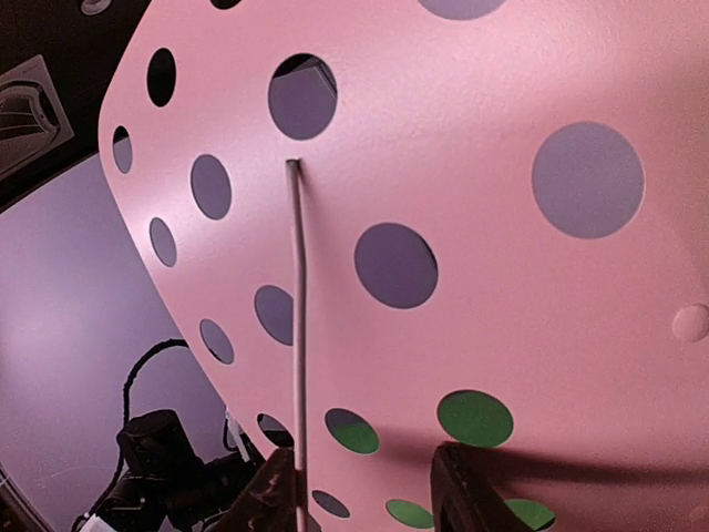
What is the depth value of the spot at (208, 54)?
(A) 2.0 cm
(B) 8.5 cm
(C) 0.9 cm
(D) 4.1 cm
(B) 8.5 cm
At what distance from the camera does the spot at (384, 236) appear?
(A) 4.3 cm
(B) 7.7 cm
(B) 7.7 cm
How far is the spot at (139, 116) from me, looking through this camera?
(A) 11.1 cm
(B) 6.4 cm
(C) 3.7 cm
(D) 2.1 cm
(A) 11.1 cm
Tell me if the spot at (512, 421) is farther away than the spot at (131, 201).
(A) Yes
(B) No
(B) No
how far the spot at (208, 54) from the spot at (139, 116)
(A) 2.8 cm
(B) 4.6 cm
(B) 4.6 cm
